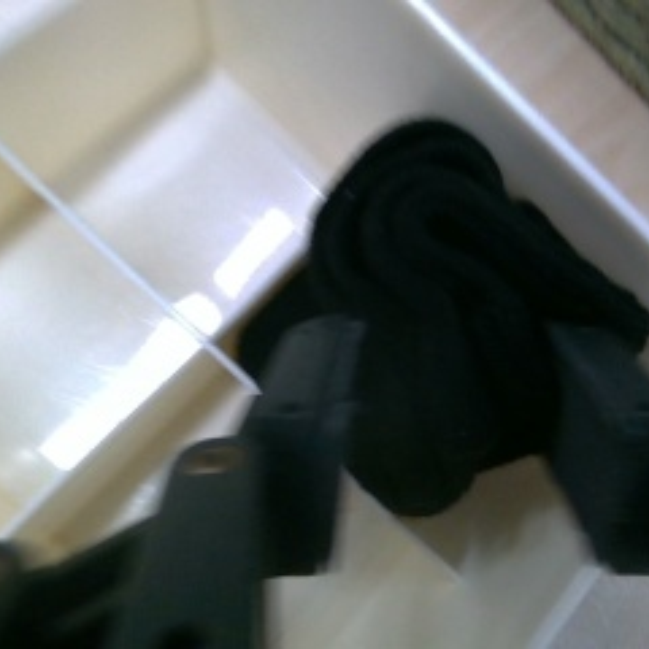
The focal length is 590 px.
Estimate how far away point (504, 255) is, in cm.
9.4
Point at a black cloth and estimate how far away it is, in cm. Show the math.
Position in the image: (442, 263)
Opposite edges: (319, 212), (548, 441)
Apparent span = sqrt((548 - 319)^2 + (441 - 212)^2) = 324 px
Physical span: about 5.3 cm
Depth = focal length * physical span / apparent span = 590 * 5.3 / 324 = 9.7 cm
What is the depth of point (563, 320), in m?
0.088
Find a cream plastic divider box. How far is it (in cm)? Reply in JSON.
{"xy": [20, 379], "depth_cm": 13.9}
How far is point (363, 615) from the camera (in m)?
0.150
